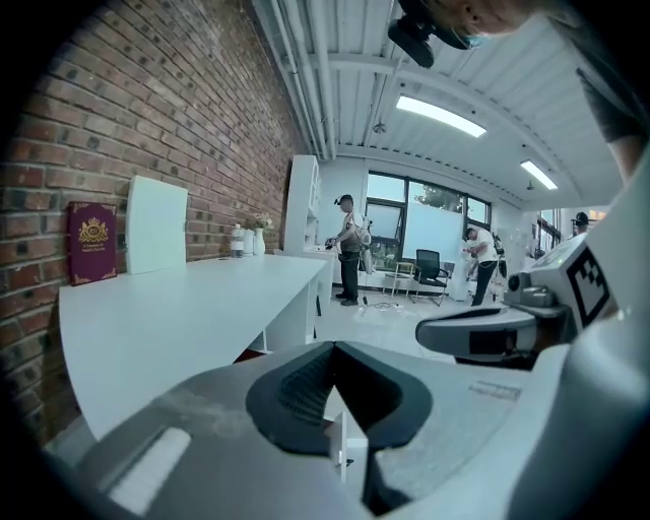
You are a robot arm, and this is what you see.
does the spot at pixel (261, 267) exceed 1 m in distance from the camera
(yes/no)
No.
